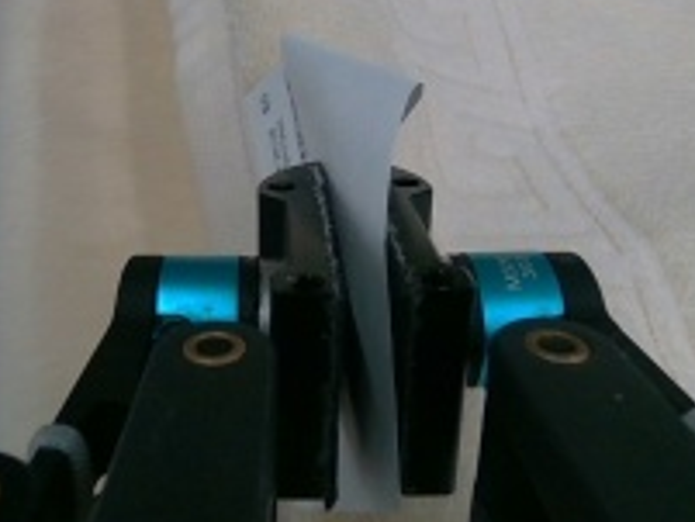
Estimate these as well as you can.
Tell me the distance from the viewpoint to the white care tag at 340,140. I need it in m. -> Its depth is about 0.106 m.
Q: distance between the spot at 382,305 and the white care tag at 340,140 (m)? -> ~0.027 m
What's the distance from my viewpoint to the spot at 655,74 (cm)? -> 22.9 cm or so.
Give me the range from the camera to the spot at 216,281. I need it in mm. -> I'd say 86 mm.
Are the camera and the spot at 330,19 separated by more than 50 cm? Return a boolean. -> false
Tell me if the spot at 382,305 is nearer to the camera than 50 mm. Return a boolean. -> false
